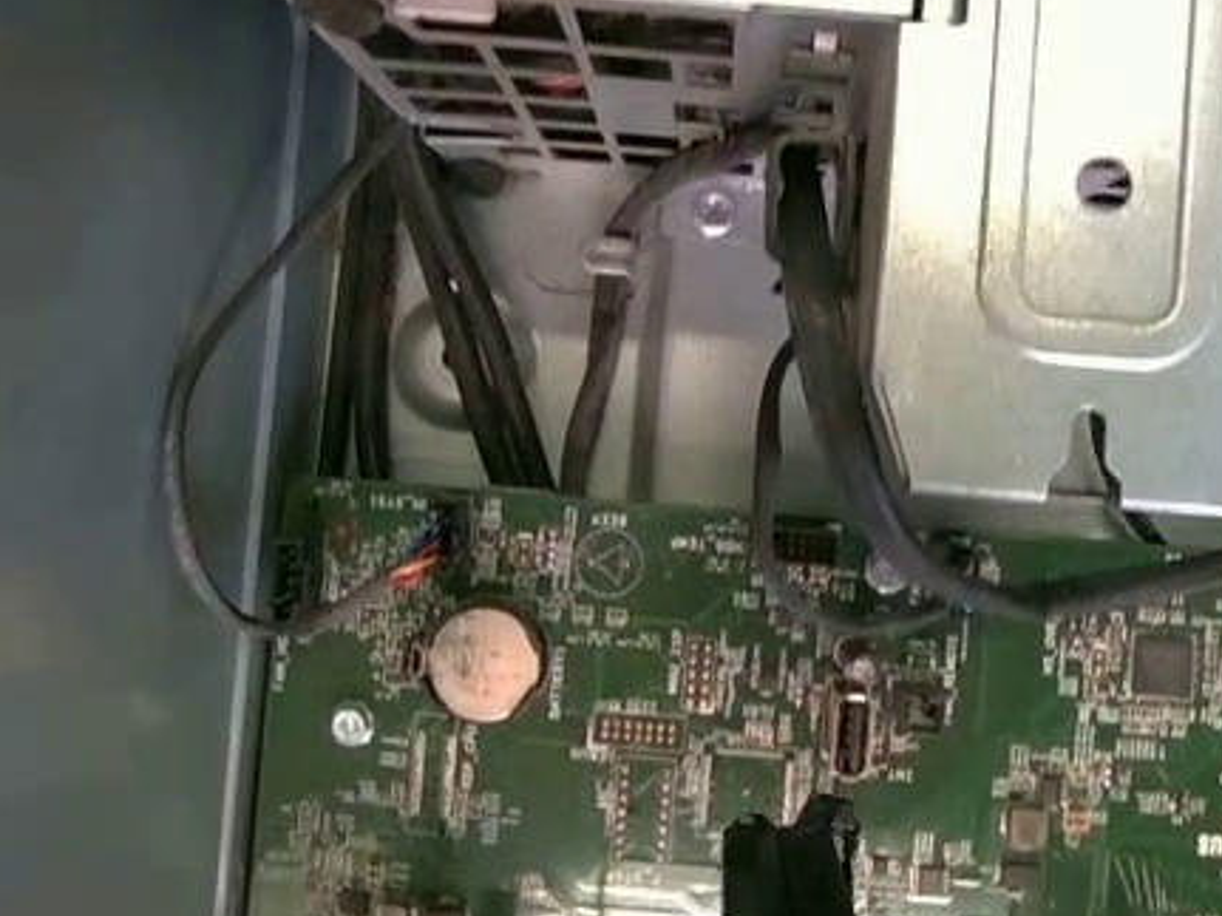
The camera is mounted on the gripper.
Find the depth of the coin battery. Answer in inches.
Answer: 7.9 in or so.
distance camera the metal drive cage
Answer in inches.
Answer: That's 5.0 in.
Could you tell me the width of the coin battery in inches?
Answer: 0.8 in, roughly.
